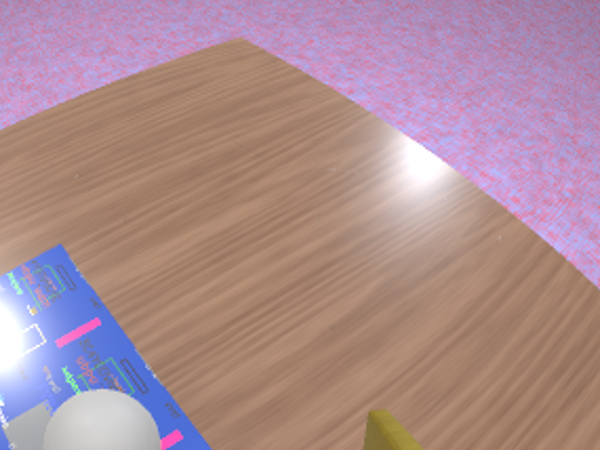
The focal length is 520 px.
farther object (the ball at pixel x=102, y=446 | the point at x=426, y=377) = the point at x=426, y=377
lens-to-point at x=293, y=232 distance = 31.5 centimeters
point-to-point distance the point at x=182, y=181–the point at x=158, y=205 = 2.6 centimeters
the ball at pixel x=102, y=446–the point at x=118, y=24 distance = 232.3 centimeters
